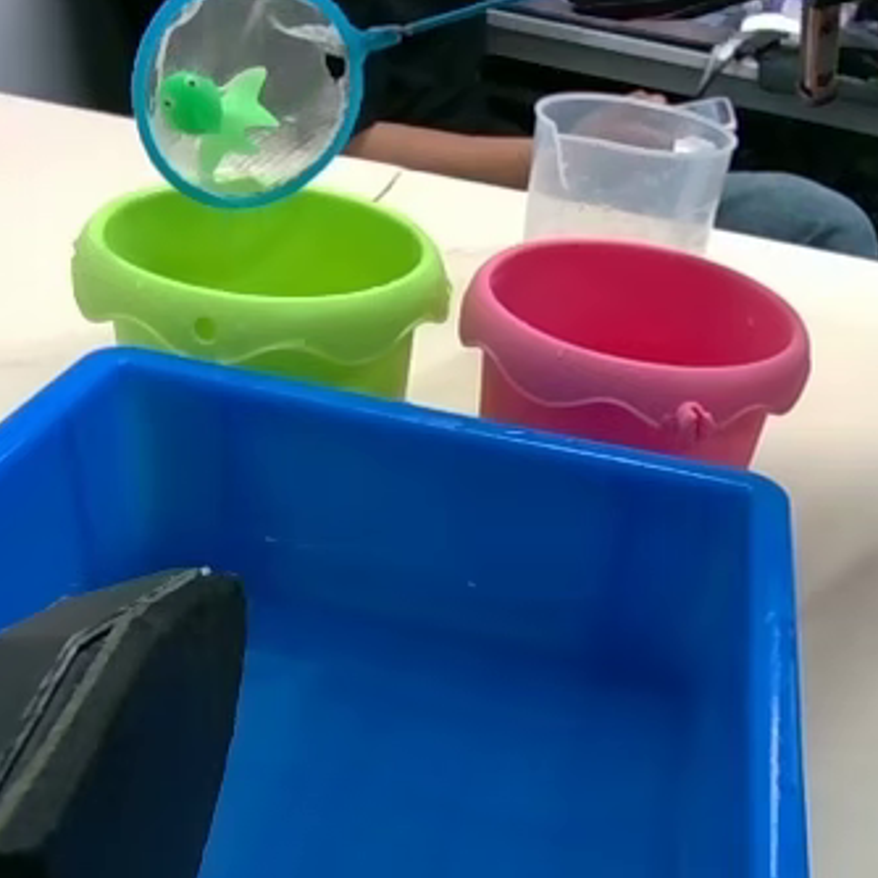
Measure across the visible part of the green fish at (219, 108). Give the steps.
Real size ≈ 3.3 cm
Edges: (182, 133), (264, 80)
Apparent size = √((264 − 182)² + (133 − 80)²) = 98 px
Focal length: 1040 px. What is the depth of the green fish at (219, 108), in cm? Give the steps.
Distance = focal length × real size / apparent size = 1040 × 3.3 / 98 = 35.0 cm
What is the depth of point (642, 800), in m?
0.279
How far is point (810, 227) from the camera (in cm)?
90.7
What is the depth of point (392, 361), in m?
0.353
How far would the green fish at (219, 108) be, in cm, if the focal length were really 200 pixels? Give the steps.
Distance = focal length × real size / apparent size = 200 × 3.3 / 98 = 6.7 cm
